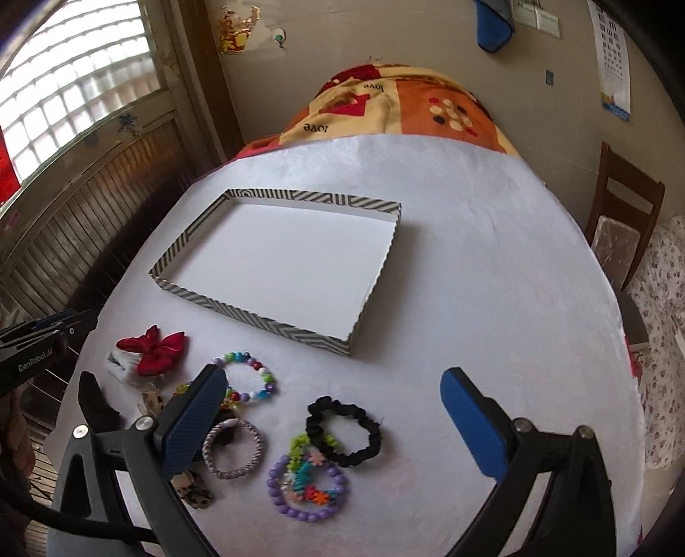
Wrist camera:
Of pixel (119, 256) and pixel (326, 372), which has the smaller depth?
pixel (326, 372)

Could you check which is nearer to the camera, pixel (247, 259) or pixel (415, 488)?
pixel (415, 488)

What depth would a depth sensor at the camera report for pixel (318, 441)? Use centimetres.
19.1

